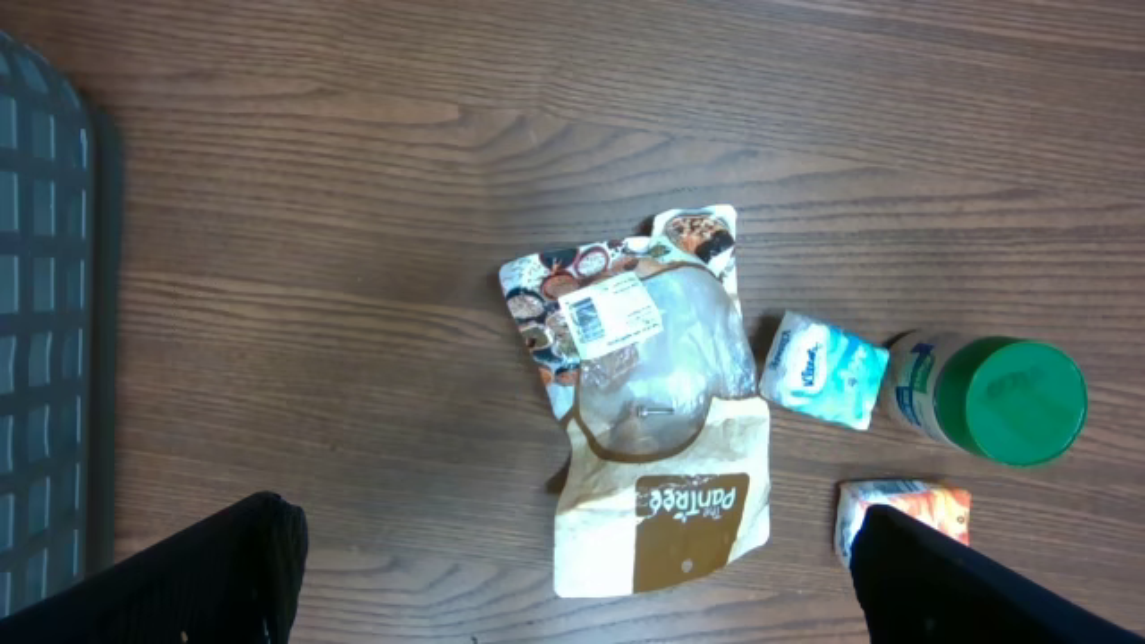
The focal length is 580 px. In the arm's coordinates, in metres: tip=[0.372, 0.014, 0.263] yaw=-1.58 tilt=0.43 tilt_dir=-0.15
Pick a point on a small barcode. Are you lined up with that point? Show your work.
Small barcode: pixel (585, 313)
Going straight down, the gripper lands at: (546, 368)
Error right in the image ≈ 0.021 m
Error up in the image ≈ 0.032 m
Image right, in the arm's axes = (cos(yaw), sin(yaw)) = (cos(-1.58), sin(-1.58)) = (-0.009, -1.000)
Image up, in the arm's axes = (-sin(yaw), cos(yaw)) = (1.000, -0.009)
Move = error right · image right + error up · image up = 0.021 · (-0.009, -1.000) + 0.032 · (1.000, -0.009) = (0.032, -0.021) m
Goal = tip + move = (0.372, 0.014) + (0.032, -0.021) = (0.404, -0.007) m
Length of the move = √(0.032² + (-0.021)²) = 0.038 m
Lined up (within 0.02 m)? 0.038 ≥ 0.02, so no
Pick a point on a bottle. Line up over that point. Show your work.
Bottle: pixel (992, 394)
Going straight down, the gripper lands at: (546, 368)
Error right in the image ≈ 0.226 m
Error up in the image ≈ -0.006 m
Image right, in the arm's axes = (cos(yaw), sin(yaw)) = (cos(-1.58), sin(-1.58)) = (-0.009, -1.000)
Image up, in the arm's axes = (-sin(yaw), cos(yaw)) = (1.000, -0.009)
Move = error right · image right + error up · image up = 0.226 · (-0.009, -1.000) + (-0.006) · (1.000, -0.009) = (-0.008, -0.226) m
Goal = tip + move = (0.372, 0.014) + (-0.008, -0.226) = (0.364, -0.212) m
Length of the move = √((-0.008)² + (-0.226)²) = 0.226 m
Lined up to begin with (within 0.02 m)? 0.226 ≥ 0.02, so no
